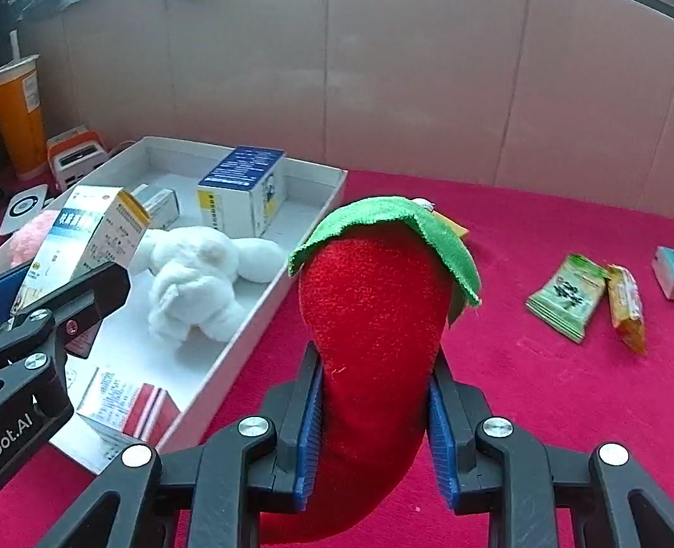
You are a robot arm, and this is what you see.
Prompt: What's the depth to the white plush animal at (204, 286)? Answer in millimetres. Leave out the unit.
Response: 218

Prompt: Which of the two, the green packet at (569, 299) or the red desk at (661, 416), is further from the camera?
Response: green packet

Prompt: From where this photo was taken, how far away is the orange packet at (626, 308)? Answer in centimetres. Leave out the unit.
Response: 23.3

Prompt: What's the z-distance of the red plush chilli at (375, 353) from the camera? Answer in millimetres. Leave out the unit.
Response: 96

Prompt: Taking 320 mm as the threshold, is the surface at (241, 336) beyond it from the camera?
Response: Nope.

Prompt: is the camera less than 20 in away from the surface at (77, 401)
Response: Yep.

